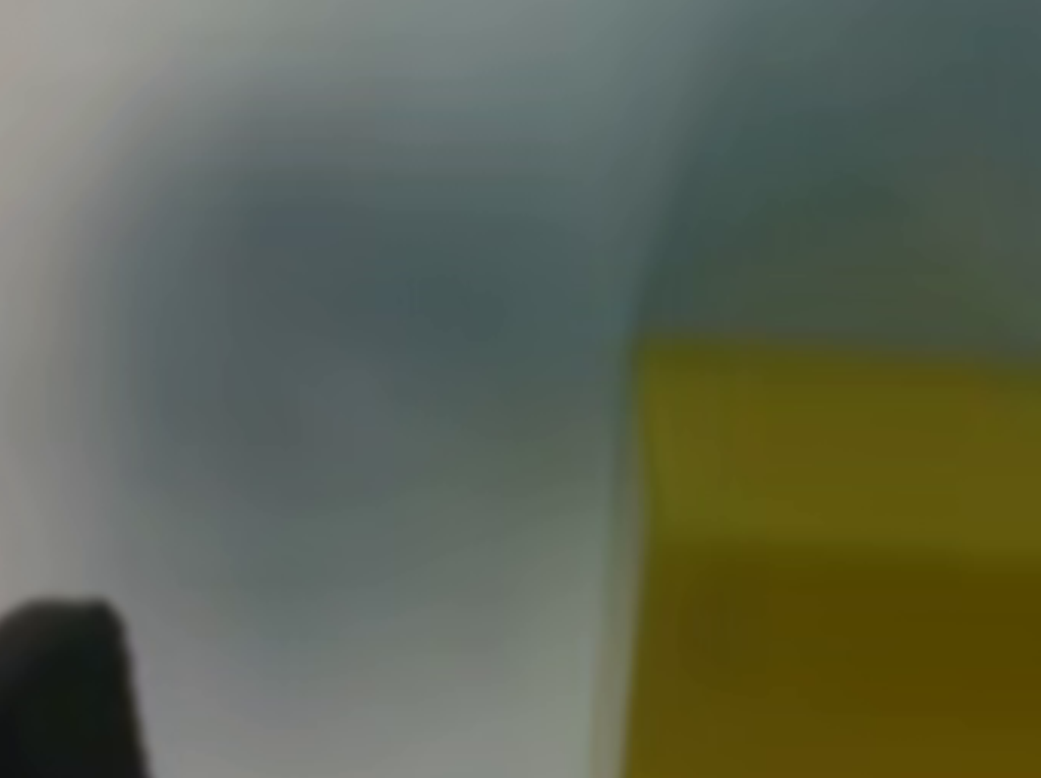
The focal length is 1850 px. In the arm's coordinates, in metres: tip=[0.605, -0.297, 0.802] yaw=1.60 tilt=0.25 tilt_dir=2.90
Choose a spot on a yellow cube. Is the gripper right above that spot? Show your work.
Yellow cube: pixel (908, 642)
Going straight down, the gripper lands at: (811, 663)
Error right in the picture ≈ 0.005 m
Error up in the picture ≈ 0.003 m
Picture right, in the arm's axes = (cos(yaw), sin(yaw)) = (cos(1.60), sin(1.60)) = (-0.029, 1.000)
Picture up, in the arm's axes = (-sin(yaw), cos(yaw)) = (-1.000, -0.029)
Move = error right * picture right + error up * picture up = 0.005 * (-0.029, 1.000) + 0.003 * (-1.000, -0.029) = (-0.003, 0.005) m
Goal = tip + move = (0.605, -0.297) + (-0.003, 0.005) = (0.602, -0.292) m
Distance to move = sqrt((-0.003)^2 + 0.005^2) = 0.006 m
Lined up (within 0.02 m)? 0.006 < 0.02, so yes
